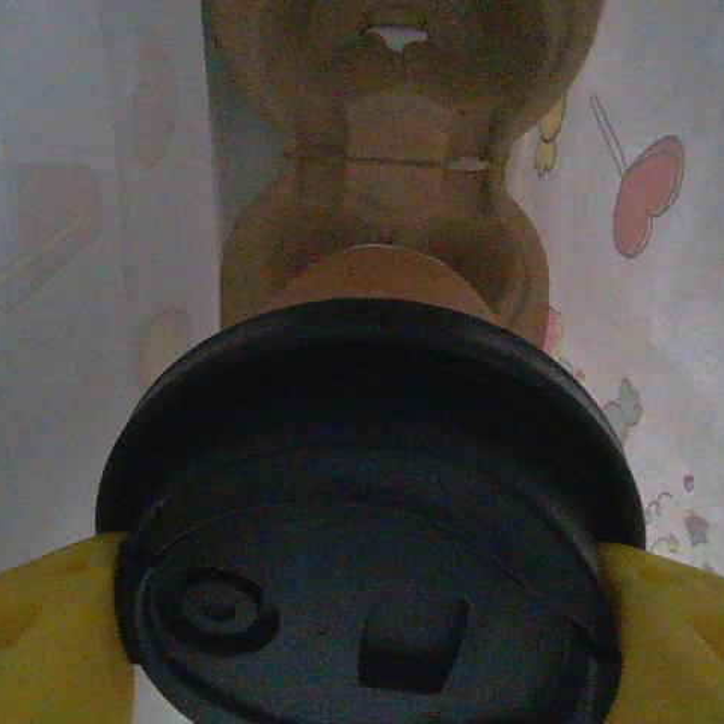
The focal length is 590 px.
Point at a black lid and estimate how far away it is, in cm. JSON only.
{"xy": [367, 493], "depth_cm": 6.6}
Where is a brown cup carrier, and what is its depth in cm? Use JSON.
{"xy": [401, 131], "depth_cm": 18.2}
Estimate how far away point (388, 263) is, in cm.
14.1
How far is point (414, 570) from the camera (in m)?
0.071
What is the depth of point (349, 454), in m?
0.066
